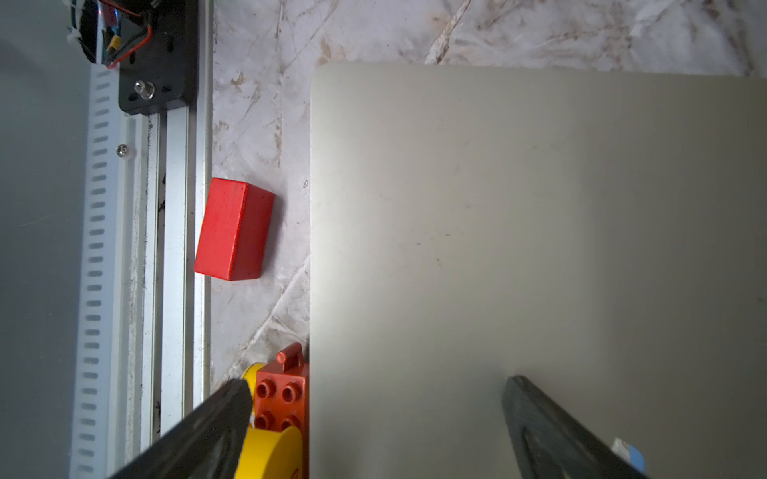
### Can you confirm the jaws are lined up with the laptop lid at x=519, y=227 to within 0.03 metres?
no

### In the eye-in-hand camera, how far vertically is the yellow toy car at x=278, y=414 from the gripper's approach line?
down 0.061 metres

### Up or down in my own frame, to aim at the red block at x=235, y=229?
up

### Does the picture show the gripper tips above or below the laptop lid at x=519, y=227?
below

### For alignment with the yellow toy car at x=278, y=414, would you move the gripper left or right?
left

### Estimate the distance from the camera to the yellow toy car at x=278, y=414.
0.149 metres

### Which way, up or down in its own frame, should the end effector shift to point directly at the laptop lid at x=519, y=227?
up

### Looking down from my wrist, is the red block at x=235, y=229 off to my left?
yes

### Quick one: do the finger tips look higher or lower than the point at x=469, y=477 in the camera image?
higher

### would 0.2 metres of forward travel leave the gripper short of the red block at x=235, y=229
no

